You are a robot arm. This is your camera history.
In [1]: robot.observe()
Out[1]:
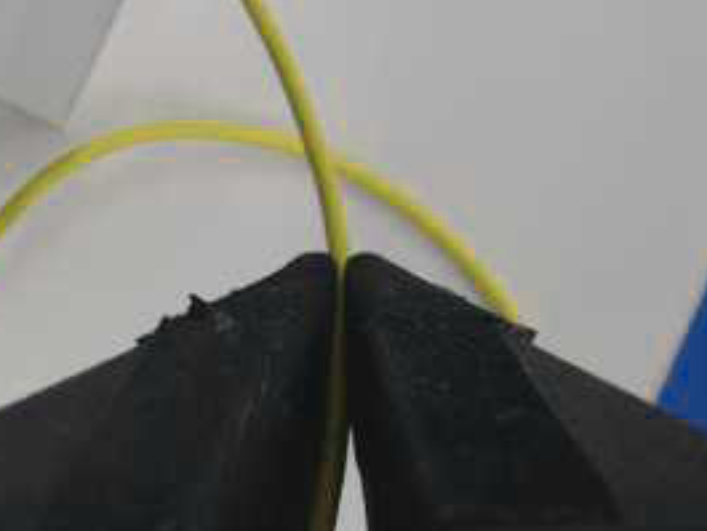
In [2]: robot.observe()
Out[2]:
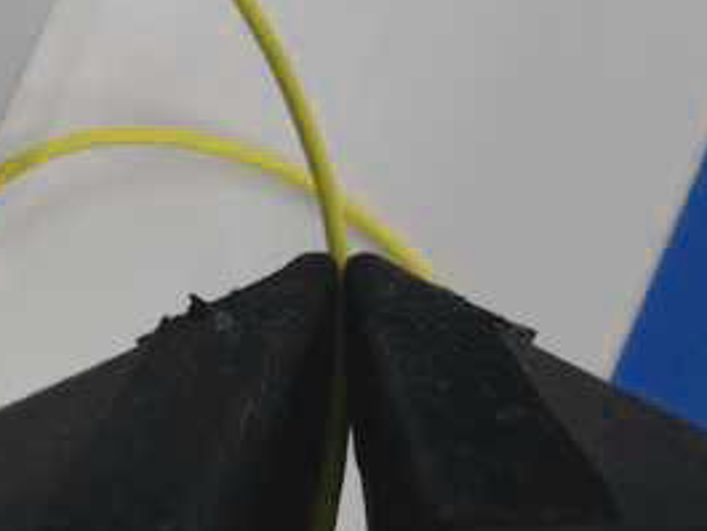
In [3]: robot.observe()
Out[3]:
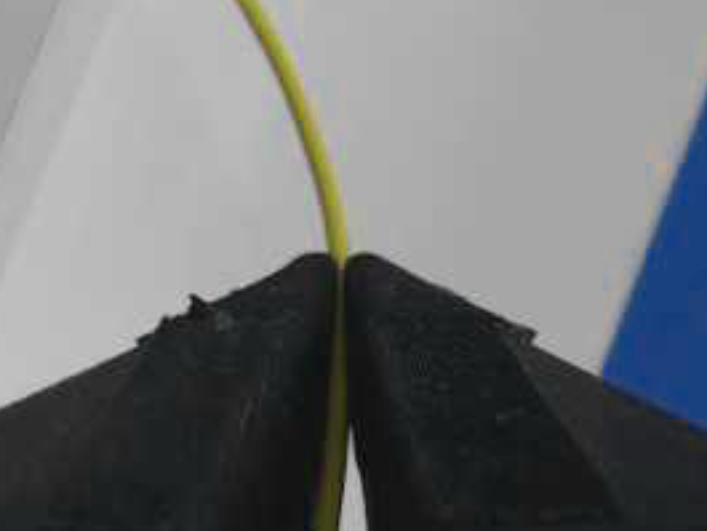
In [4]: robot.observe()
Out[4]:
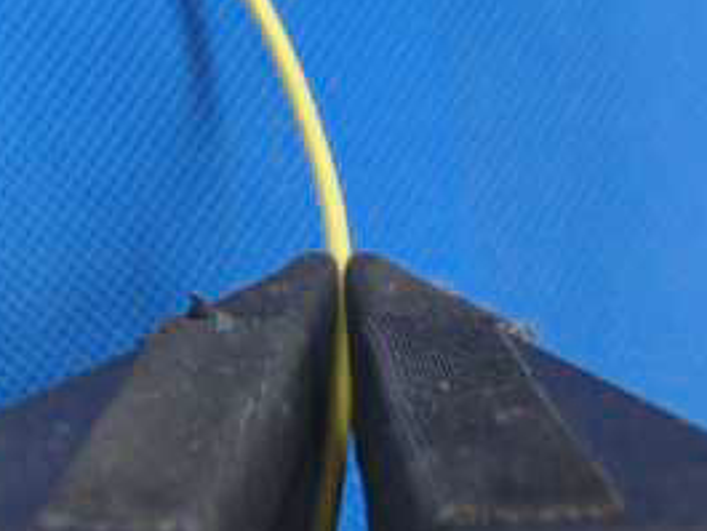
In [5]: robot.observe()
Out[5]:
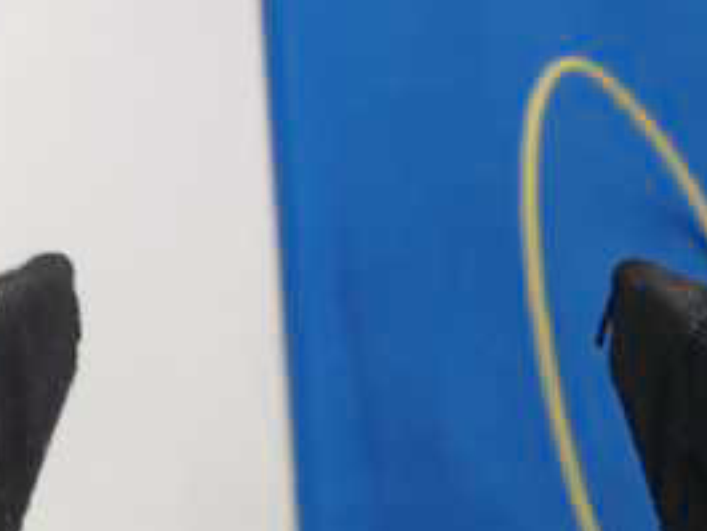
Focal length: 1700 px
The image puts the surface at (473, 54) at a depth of forty-two centimetres.
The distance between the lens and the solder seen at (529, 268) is thirty-eight centimetres.
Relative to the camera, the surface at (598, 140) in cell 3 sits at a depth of twenty-three centimetres.
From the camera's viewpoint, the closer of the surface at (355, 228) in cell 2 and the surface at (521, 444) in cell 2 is the surface at (521, 444) in cell 2.
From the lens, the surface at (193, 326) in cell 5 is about thirty-seven centimetres away.
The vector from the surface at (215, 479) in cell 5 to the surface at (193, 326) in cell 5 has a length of four centimetres.
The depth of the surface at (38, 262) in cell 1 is twenty-two centimetres.
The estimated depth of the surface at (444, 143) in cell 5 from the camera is forty-one centimetres.
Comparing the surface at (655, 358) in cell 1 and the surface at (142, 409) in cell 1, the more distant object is the surface at (655, 358) in cell 1.
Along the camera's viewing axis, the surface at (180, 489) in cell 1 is eight centimetres out.
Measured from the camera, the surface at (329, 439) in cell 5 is thirty-five centimetres away.
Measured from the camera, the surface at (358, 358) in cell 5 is thirty-seven centimetres away.
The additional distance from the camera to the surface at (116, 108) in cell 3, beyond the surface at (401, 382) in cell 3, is eleven centimetres.
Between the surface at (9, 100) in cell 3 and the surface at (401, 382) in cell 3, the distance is nine centimetres.
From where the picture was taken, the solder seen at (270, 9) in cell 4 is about seventeen centimetres away.
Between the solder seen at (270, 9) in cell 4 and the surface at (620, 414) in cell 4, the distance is eight centimetres.
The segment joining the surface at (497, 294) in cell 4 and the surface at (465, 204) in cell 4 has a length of one centimetre.
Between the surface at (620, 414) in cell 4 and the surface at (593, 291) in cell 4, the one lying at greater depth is the surface at (593, 291) in cell 4.
